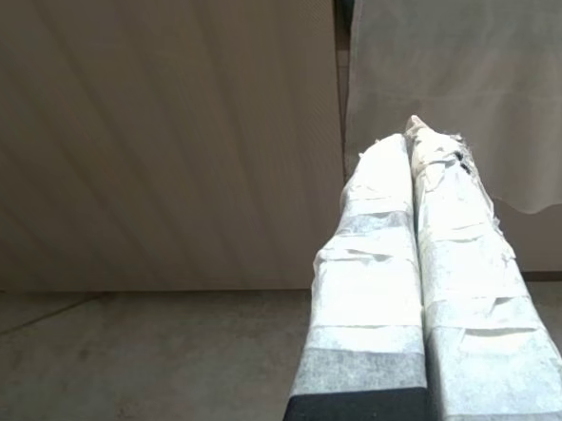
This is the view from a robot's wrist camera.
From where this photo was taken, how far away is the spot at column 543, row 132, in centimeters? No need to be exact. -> Roughly 43 centimeters.
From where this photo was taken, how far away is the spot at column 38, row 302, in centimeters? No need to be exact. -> Roughly 79 centimeters.
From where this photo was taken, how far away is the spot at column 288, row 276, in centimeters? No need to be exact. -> Roughly 67 centimeters.
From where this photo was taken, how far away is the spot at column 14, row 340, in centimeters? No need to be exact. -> Roughly 77 centimeters.
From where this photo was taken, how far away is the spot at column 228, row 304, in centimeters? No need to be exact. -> Roughly 75 centimeters.
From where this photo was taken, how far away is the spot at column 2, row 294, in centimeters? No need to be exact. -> Roughly 80 centimeters.
